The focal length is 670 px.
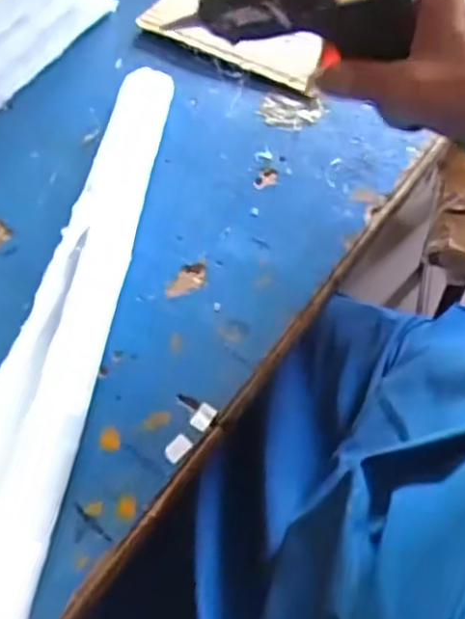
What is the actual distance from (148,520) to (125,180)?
7.31 inches

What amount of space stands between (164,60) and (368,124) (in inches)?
5.97

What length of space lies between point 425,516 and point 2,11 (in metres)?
0.385

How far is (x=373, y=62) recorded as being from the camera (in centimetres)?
32.2

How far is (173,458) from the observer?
1.046 feet

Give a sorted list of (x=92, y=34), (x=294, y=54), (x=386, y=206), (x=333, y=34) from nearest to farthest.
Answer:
1. (x=333, y=34)
2. (x=386, y=206)
3. (x=294, y=54)
4. (x=92, y=34)

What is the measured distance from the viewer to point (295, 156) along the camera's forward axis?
0.408m

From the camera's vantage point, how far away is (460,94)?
12.00 inches

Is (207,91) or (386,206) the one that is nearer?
(386,206)

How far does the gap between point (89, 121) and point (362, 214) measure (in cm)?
18.6

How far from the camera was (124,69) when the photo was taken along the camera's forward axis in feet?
1.485

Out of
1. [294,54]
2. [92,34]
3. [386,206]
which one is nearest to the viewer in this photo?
[386,206]

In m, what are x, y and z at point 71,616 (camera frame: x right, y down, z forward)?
(-0.065, 0.124, 0.290)

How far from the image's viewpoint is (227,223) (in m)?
0.386

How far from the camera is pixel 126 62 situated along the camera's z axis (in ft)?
1.496

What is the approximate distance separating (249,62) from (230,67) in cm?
1.4

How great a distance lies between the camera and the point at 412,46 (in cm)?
32.0

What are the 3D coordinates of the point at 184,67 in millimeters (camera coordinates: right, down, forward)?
(-33, -168, 453)

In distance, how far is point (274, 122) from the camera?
42.4cm

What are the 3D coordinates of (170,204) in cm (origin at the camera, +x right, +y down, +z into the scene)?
(-3.6, -6.2, 39.1)

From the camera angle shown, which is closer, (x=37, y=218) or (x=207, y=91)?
(x=37, y=218)

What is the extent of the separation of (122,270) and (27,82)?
0.177 metres

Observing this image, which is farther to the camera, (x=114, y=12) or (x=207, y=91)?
(x=114, y=12)
